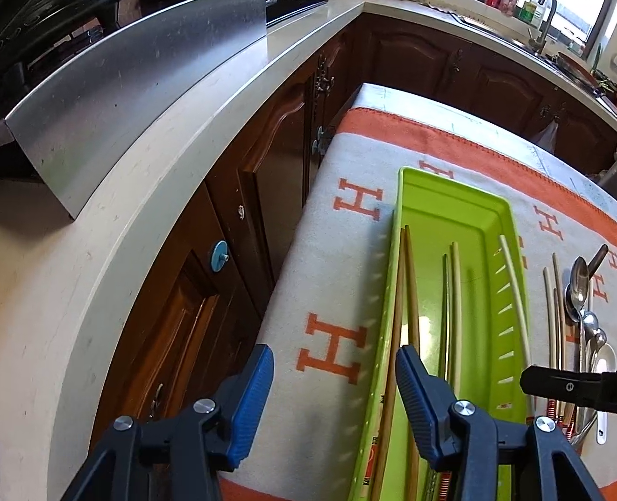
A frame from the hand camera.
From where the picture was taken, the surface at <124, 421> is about 0.063 m away.
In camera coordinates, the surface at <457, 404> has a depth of 0.067 m.
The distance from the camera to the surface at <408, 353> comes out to 0.100 m.
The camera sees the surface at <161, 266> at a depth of 0.216 m.
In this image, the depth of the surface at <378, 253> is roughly 0.246 m.
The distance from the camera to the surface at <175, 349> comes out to 0.260 m.
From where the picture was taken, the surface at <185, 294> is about 0.277 m away.
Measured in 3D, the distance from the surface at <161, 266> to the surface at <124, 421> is 0.170 m.
